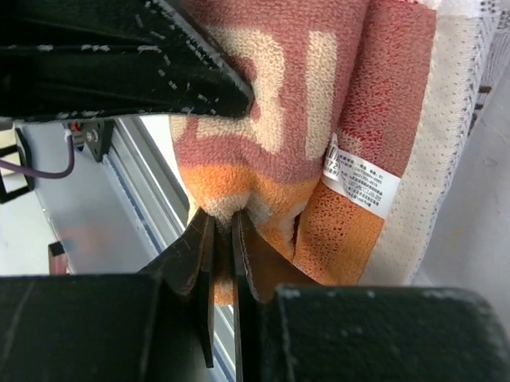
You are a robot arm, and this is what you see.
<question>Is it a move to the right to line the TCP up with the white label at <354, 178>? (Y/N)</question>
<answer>Y</answer>
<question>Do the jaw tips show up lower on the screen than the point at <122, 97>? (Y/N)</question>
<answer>Y</answer>
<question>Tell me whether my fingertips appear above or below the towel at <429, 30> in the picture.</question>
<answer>below</answer>
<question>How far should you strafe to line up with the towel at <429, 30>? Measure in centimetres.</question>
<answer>5.7 to the right</answer>
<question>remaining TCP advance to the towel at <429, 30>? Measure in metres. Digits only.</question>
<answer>0.011</answer>
